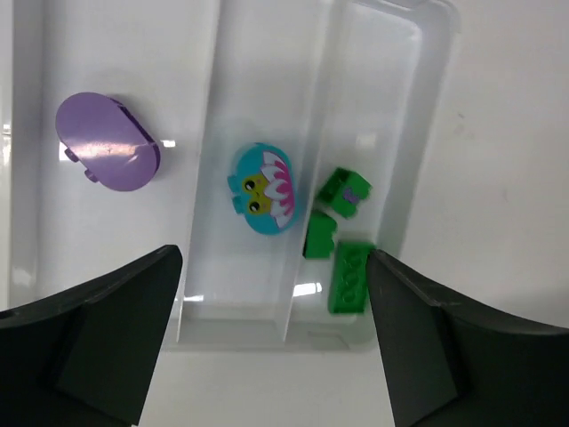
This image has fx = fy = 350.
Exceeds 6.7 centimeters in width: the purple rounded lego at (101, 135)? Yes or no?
no
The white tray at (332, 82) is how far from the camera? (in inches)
~10.2 inches
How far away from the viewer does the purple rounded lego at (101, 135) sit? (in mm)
~203 millimeters
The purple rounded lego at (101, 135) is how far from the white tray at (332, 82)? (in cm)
~16.3 centimeters
